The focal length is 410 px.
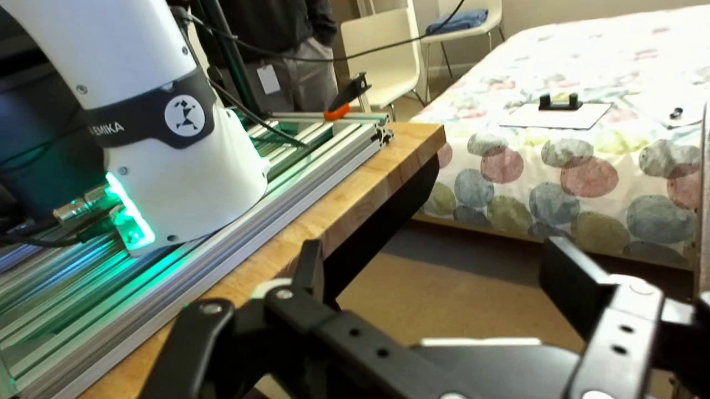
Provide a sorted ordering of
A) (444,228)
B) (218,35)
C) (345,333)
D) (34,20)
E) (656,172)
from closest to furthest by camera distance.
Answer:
(345,333) < (34,20) < (218,35) < (656,172) < (444,228)

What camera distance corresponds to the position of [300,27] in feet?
4.673

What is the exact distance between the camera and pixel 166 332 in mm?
352

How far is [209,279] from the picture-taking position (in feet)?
1.259

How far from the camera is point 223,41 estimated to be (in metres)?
0.644

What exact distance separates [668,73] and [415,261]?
3.500ft

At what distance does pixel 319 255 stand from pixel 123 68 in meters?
0.277

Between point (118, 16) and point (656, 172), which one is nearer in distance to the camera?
point (118, 16)

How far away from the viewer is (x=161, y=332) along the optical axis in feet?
1.159

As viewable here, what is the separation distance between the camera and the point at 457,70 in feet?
11.059

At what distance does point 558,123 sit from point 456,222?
0.466 metres

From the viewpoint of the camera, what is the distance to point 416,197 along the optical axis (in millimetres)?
537

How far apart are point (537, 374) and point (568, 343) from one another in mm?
1215

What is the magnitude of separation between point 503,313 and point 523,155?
49.3 cm

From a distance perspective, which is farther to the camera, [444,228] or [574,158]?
[444,228]

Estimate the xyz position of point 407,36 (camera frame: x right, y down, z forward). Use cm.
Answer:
(23.8, -79.5, 194.1)

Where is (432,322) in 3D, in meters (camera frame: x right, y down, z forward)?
(0.241, 0.388, 1.309)

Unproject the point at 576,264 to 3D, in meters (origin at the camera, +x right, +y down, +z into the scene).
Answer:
(0.072, 0.021, 0.135)

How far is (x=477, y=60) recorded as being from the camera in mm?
3251

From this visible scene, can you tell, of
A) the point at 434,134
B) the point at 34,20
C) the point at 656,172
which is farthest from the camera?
the point at 656,172

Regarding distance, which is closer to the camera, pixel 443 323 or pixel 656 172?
pixel 656 172

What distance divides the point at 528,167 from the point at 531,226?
7.49 inches

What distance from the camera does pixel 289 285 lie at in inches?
4.77
